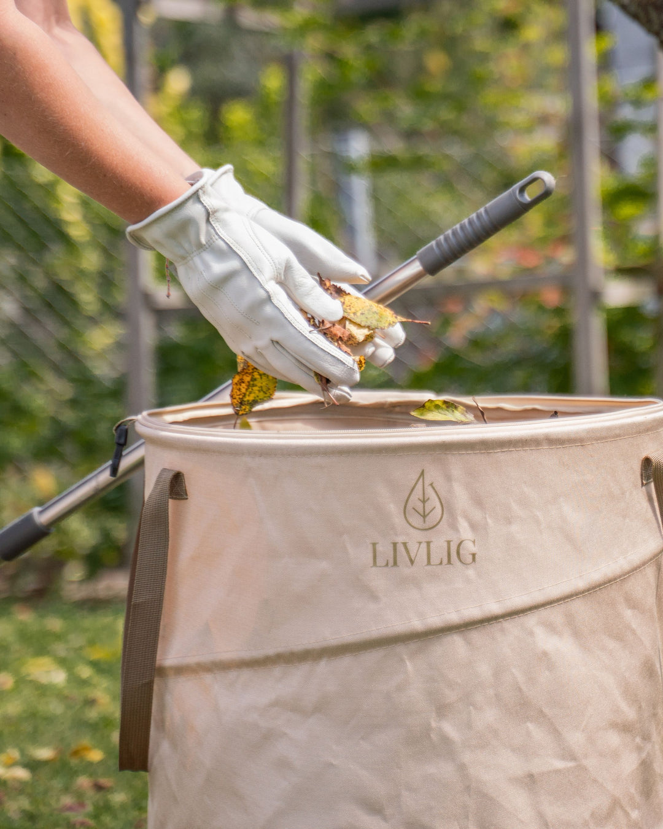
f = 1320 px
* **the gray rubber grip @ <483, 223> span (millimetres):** 141
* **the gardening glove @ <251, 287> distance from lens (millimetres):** 1087
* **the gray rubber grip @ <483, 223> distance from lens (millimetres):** 1186
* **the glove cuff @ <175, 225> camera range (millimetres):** 1087
